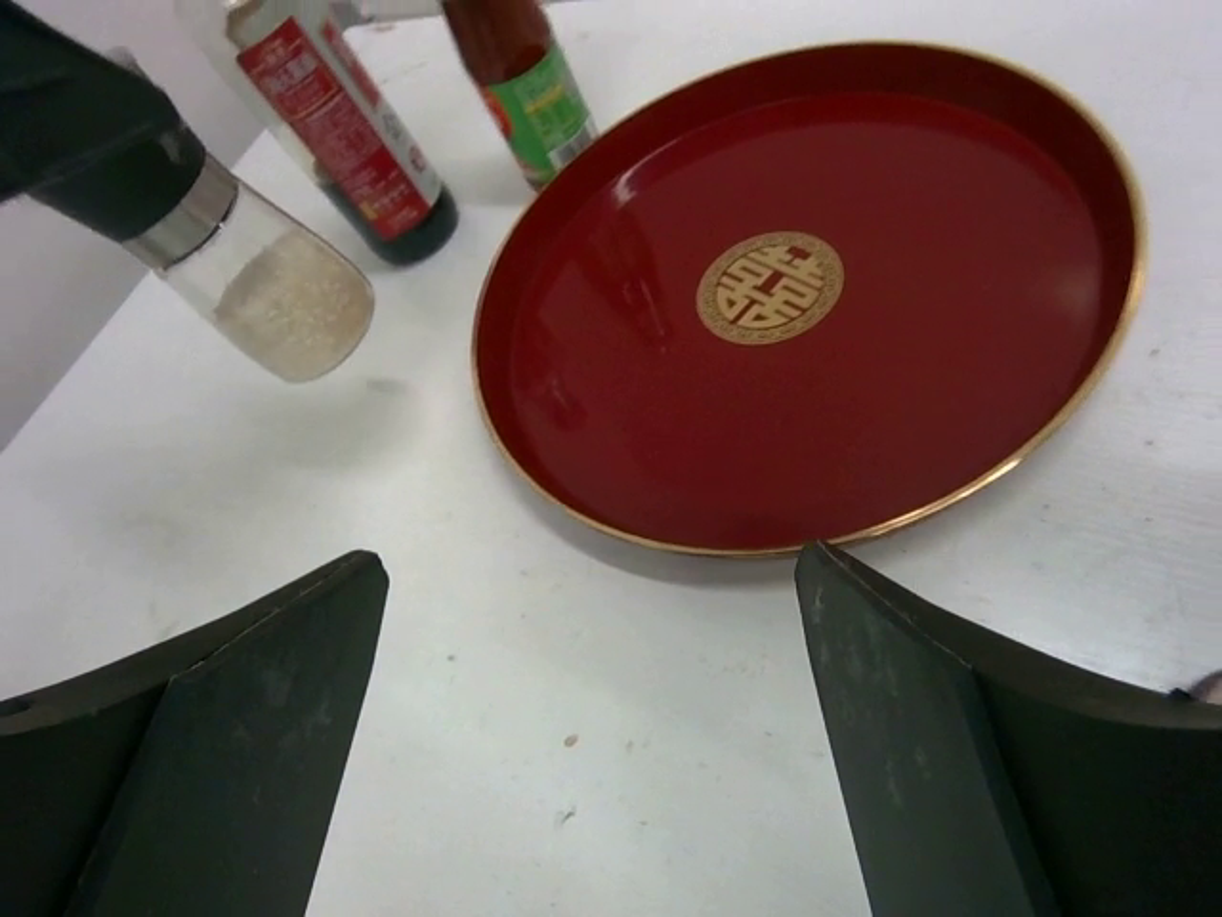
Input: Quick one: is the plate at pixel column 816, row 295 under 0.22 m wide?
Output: no
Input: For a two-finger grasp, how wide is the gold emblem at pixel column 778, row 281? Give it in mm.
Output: about 71 mm
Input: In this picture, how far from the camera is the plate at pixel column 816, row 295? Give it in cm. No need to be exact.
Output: about 35 cm
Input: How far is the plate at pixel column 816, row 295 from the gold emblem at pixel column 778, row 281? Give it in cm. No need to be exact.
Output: about 2 cm
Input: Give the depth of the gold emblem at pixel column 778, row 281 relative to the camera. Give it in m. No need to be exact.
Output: about 0.37 m
